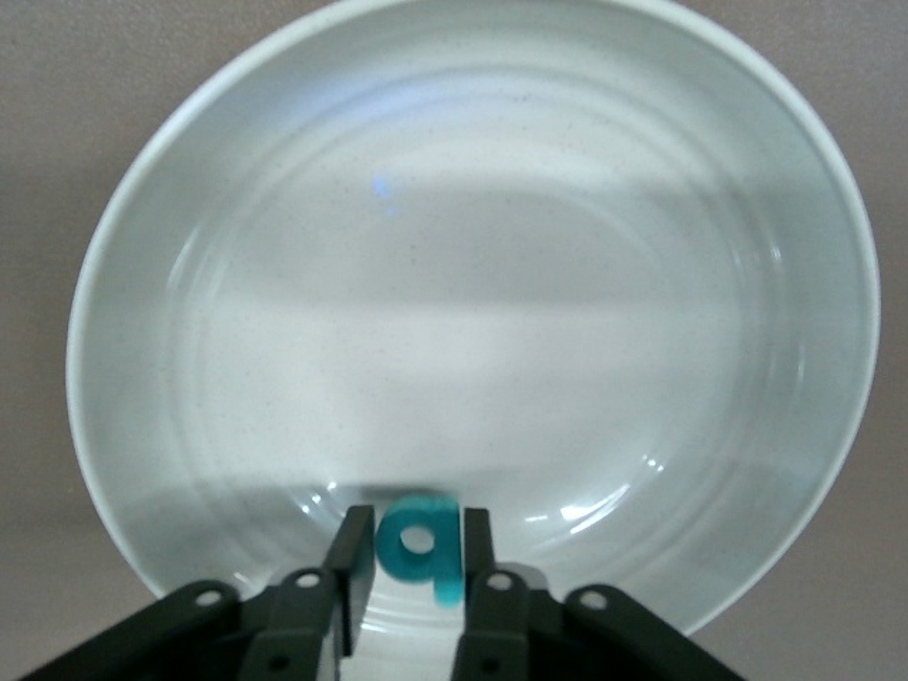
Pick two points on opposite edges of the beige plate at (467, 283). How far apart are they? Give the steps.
Actual span ≈ 18.5 cm
Opposite edges: (81, 274), (878, 331)
Apparent span = √((878 − 81)² + (331 − 274)²) = 799 px
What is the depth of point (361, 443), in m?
0.158
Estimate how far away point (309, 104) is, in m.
0.115
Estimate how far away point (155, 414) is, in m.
0.135
